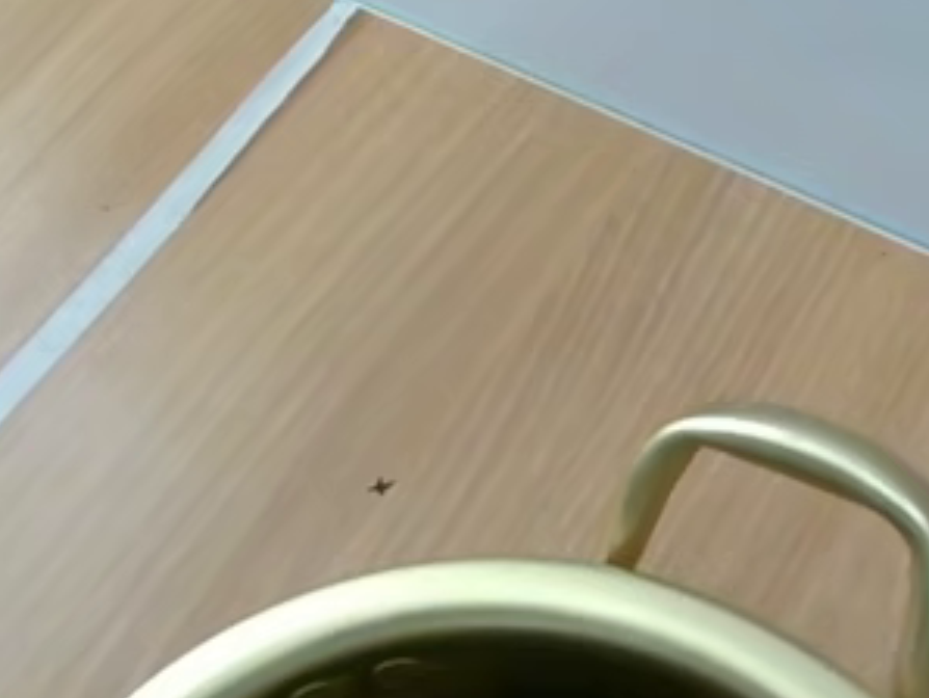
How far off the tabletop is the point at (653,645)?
7.3 cm
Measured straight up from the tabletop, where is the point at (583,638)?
7.2 cm
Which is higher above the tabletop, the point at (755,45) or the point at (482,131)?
the point at (755,45)
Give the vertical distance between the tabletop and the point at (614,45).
2.6 cm
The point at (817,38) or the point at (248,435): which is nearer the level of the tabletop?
the point at (248,435)
